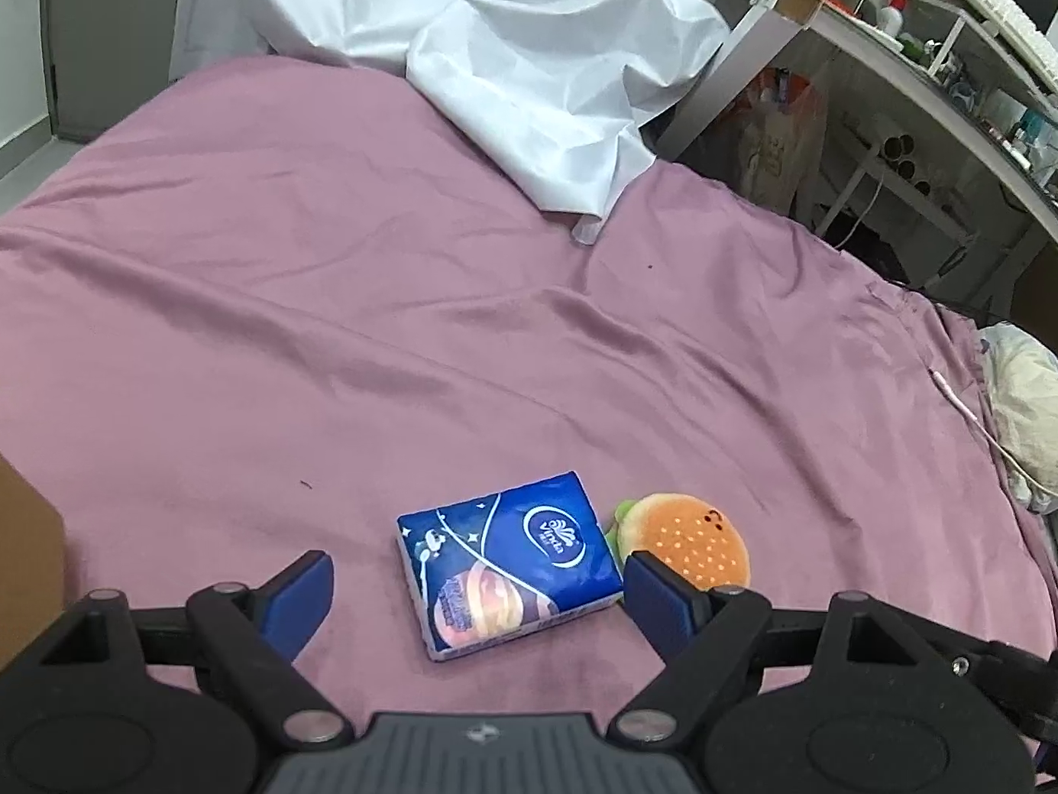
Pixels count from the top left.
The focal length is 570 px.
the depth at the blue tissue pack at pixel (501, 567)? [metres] 0.197 m
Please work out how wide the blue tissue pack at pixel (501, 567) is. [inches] 2.9 in
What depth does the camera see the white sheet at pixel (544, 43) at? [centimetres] 52.6 cm
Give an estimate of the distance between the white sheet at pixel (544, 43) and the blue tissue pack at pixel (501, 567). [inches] 22.8 in
